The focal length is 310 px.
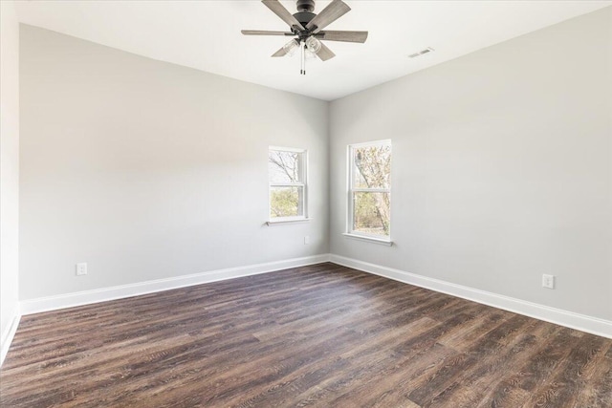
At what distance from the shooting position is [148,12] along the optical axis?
8.98 ft

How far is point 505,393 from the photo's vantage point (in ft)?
6.17

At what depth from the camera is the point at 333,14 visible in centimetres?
229

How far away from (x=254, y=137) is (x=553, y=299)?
13.1ft

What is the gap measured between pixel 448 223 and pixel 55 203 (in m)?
4.33

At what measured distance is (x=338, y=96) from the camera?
504cm

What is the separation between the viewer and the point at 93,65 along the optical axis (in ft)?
10.8

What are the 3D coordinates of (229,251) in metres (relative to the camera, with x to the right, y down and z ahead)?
(-1.07, 0.67, 4.31)

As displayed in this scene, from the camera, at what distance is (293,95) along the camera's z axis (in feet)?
16.1

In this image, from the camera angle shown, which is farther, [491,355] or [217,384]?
[491,355]

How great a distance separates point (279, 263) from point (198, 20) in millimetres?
3325

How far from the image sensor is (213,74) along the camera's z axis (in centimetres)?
411

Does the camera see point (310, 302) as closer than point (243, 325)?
No

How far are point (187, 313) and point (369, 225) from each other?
289 centimetres

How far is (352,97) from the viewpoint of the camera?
4922 mm

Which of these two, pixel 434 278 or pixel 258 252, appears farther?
pixel 258 252

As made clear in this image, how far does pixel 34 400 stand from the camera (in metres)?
1.78

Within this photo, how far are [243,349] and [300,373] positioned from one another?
558mm

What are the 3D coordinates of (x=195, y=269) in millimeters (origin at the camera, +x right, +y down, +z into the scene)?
(-1452, 868, 4031)

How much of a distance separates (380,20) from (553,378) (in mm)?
3106

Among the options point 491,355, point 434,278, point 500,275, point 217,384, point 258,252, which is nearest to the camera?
point 217,384

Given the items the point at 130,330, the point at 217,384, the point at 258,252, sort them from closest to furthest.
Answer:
1. the point at 217,384
2. the point at 130,330
3. the point at 258,252

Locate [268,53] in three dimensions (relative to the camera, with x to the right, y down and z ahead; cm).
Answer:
(-44, -173, 354)
